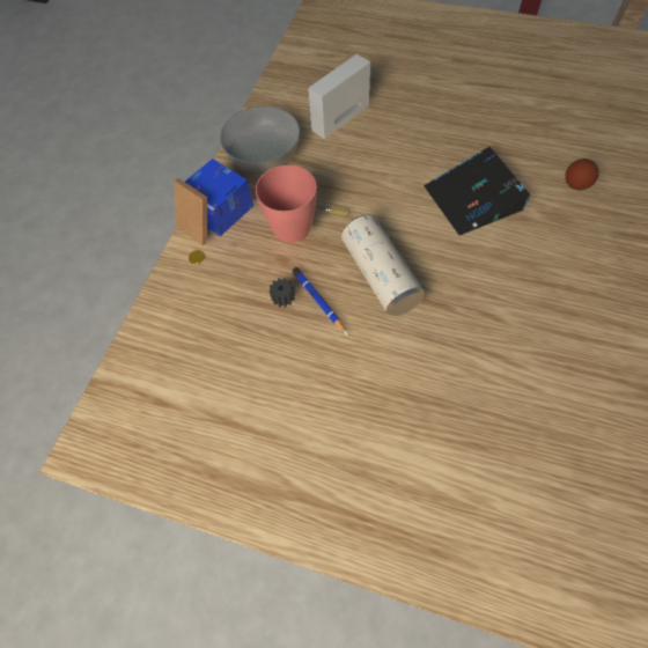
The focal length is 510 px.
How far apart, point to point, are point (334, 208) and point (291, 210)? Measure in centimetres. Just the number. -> 6.3
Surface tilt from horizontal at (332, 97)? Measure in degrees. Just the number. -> 89
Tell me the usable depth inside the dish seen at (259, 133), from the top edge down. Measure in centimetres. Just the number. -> 2.8
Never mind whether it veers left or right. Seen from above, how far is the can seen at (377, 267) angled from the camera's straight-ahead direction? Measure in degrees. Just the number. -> 20
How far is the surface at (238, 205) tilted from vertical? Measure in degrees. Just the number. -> 0
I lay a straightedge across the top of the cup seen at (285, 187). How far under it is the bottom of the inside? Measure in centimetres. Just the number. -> 7.2
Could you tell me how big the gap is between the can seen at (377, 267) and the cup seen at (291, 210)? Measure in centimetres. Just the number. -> 4.5
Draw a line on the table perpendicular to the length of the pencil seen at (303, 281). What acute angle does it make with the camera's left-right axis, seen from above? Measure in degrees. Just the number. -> 30
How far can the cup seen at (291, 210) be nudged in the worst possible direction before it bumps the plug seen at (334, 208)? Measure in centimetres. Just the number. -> 2.6
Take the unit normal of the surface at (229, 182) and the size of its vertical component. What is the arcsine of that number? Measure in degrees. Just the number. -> 90
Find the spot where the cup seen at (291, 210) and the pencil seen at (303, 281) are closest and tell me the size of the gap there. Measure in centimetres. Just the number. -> 4.4
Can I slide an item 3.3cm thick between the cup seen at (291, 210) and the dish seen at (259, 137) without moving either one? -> yes
